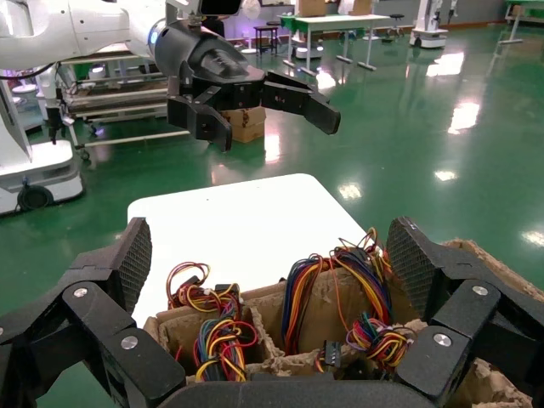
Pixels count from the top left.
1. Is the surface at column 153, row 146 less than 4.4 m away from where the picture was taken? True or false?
true
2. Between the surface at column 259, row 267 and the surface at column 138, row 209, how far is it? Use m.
0.40
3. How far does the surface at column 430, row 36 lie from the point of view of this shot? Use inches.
224
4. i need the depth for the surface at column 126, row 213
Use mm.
1974
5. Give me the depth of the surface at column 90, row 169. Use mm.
2391
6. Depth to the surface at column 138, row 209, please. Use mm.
987
